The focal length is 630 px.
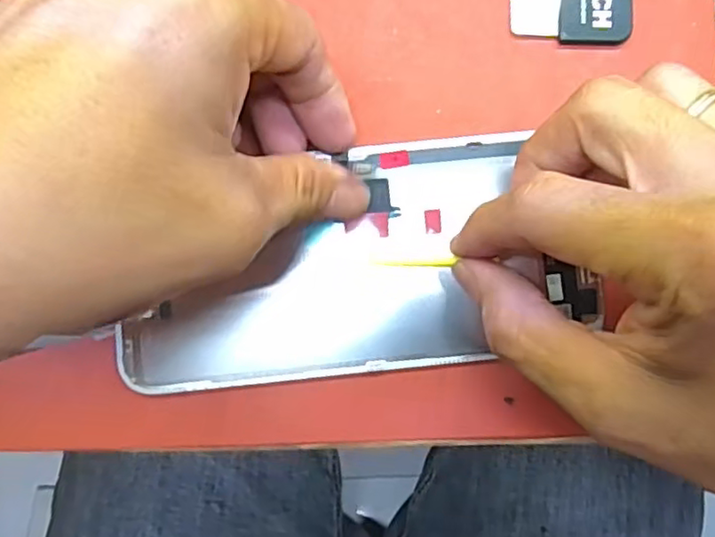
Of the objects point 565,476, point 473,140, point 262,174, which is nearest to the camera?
point 262,174

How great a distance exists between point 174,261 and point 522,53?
139 millimetres

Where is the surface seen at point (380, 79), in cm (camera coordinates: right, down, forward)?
(0.8, -6.5, 21.3)

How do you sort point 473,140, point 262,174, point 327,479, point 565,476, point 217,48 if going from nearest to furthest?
point 217,48 → point 262,174 → point 473,140 → point 565,476 → point 327,479

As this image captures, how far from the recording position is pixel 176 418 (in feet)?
0.72

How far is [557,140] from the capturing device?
0.547 ft

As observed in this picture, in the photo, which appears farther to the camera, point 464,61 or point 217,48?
point 464,61

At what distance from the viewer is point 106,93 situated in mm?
121

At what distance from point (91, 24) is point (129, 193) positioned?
32 millimetres

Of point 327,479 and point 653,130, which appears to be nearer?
point 653,130

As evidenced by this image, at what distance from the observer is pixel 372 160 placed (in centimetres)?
21.0

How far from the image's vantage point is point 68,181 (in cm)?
11.9

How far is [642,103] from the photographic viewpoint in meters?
0.15

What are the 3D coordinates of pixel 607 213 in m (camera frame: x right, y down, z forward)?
(0.057, -0.012, 0.136)

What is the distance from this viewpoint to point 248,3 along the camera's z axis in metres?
0.14

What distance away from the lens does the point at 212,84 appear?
133mm

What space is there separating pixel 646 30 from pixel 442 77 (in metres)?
0.07

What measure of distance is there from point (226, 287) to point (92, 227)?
9.7 centimetres

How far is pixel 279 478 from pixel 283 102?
0.790 feet

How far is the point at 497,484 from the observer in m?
0.36

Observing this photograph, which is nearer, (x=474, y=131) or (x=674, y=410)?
(x=674, y=410)

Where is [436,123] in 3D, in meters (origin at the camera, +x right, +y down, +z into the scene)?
(0.027, -0.050, 0.211)

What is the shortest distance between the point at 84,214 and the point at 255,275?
0.329 ft
